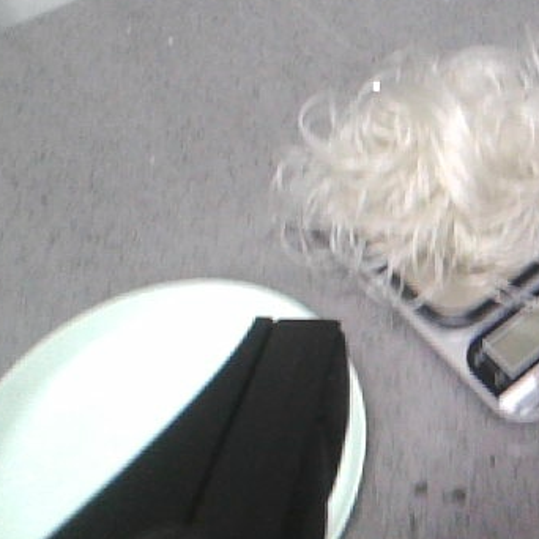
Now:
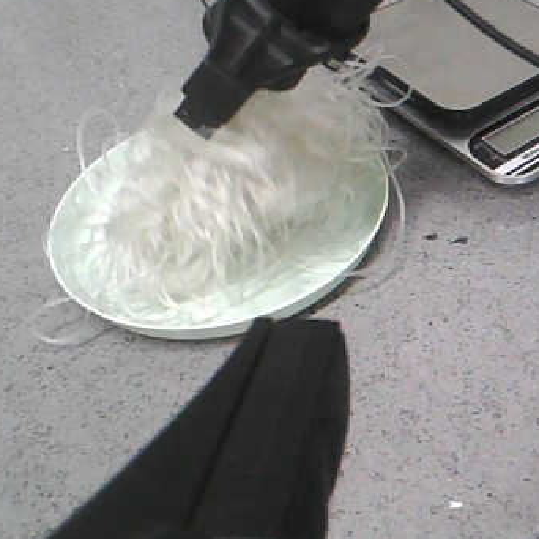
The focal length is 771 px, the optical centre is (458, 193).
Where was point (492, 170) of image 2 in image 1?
[496, 401]
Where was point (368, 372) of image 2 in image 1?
out of view
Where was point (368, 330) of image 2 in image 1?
out of view
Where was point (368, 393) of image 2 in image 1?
out of view
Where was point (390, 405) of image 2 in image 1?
out of view
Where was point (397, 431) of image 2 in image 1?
out of view
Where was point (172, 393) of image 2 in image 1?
out of view
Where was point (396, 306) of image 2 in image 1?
out of view
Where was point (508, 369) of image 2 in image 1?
out of view
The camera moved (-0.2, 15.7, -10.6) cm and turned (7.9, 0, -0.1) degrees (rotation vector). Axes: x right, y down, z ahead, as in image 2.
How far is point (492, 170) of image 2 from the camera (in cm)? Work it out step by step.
In image 1: (496, 401)
Lens distortion: small
Corrected for the turn = (496, 401) rotated by (-7.9, 0, 0.1) degrees = (497, 520)
Parallax in y = 520 − 170 = 350 px
Pixels from centre = 520 − 193 = 327 px
Depth = (focal length × move down − pixels from centre × move ahead) ÷ parallax = (771 × 15.7 − 327 × (-10.6)) ÷ 350 = (12104.7 − (-3466.2)) ÷ 350 = 15570.9 ÷ 350 = 44.5 cm
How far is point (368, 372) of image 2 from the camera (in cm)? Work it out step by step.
In image 1: out of view, so can't triangulate
Depth by eye ≈ 36.8 cm
